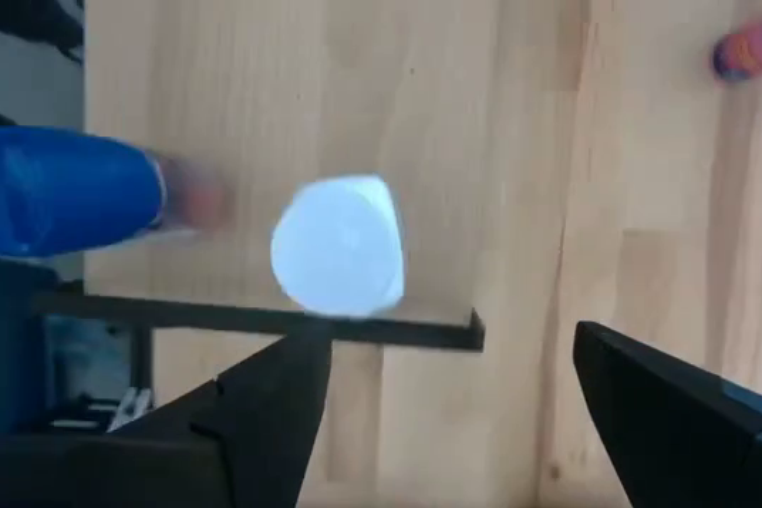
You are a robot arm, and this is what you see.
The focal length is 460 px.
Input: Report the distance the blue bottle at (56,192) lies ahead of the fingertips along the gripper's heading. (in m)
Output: About 0.036 m
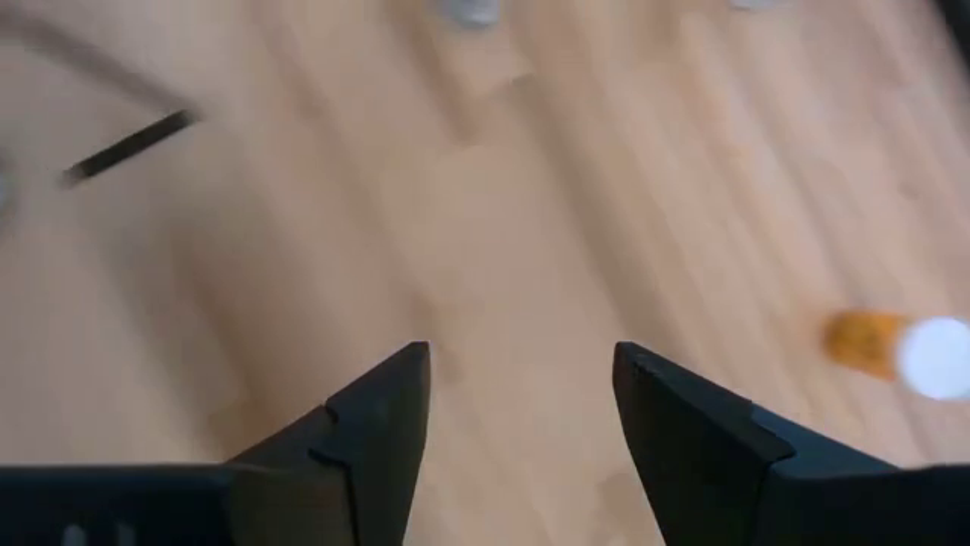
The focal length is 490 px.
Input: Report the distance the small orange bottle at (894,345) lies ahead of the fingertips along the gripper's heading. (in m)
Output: About 0.146 m
